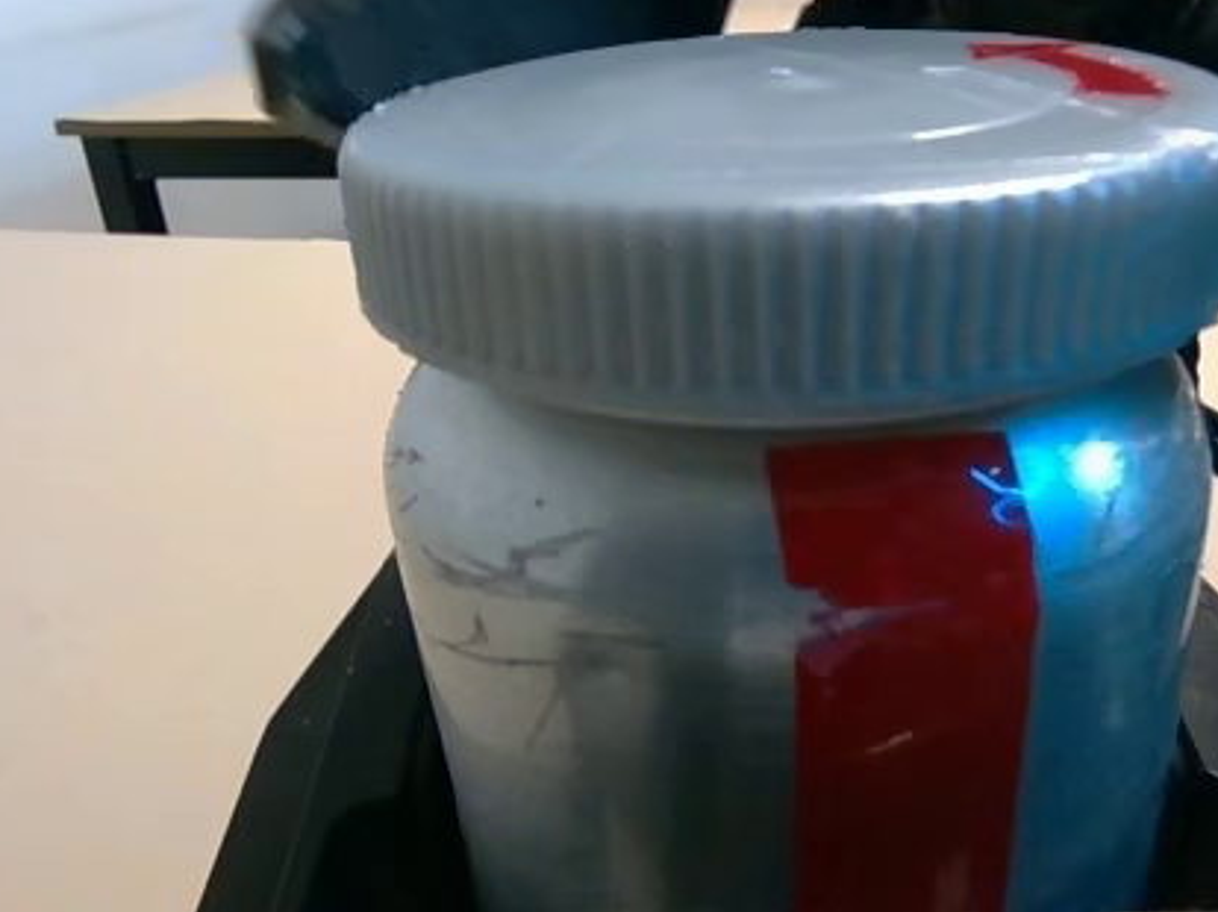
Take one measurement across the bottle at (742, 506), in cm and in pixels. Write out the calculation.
Actual span ≈ 5.2 cm
Edges: (392, 506), (1204, 506)
Span in pixels = 1204 - 392 = 812 px
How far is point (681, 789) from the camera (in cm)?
6.9
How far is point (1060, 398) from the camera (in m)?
0.065
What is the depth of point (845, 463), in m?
0.062
